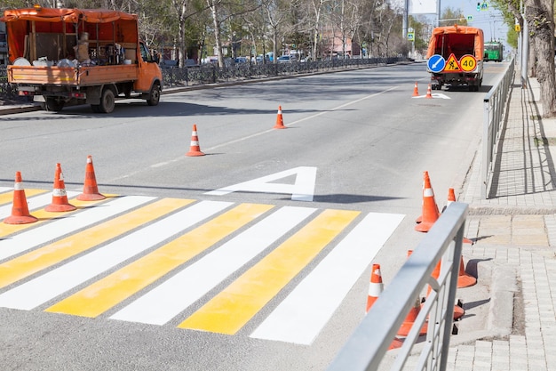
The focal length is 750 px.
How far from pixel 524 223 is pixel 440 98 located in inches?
908

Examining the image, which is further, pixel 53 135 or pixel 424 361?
pixel 53 135

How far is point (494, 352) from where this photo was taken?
4.92 m

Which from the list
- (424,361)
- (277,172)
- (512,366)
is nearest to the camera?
(424,361)

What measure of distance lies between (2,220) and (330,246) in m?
4.15

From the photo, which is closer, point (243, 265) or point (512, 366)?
point (512, 366)

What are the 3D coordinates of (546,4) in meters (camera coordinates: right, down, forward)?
(10.55, -7.11, 29.55)

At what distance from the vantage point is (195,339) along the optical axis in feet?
17.6

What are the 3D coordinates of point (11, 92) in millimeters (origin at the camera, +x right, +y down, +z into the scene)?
(-9574, -3345, 27000)

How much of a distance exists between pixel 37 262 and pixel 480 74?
1224 inches

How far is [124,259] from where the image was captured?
749cm

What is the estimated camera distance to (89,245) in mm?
8039

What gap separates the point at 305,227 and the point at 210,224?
1.14 metres

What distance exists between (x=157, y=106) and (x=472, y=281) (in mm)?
22398

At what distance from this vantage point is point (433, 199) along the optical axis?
8.61 m

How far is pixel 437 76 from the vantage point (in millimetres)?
35188

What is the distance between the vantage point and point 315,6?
76.6m

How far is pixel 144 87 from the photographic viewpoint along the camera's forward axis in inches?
1064

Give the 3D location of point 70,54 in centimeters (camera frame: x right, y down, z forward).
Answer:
(-719, -453, 2609)

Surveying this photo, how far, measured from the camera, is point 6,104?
26.1 metres

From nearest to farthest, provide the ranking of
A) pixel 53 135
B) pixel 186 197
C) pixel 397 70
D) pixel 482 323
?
pixel 482 323, pixel 186 197, pixel 53 135, pixel 397 70

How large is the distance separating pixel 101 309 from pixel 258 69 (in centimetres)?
4581

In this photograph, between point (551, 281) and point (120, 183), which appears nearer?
point (551, 281)
